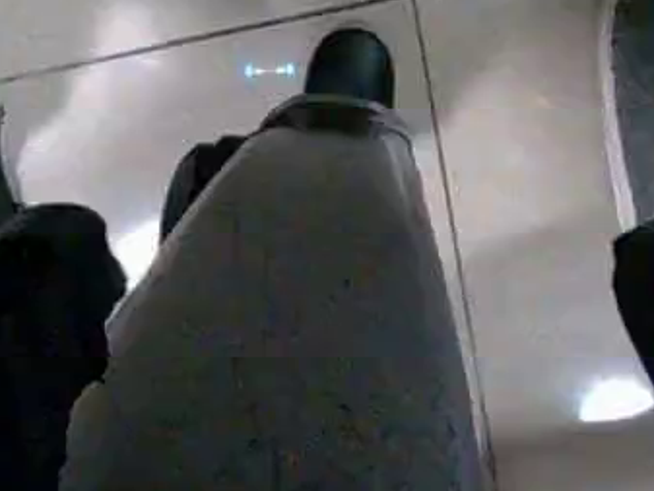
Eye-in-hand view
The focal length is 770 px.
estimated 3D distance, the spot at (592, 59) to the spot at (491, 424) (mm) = 295
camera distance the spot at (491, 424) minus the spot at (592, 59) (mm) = 89
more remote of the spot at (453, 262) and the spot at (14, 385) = spot at (453, 262)
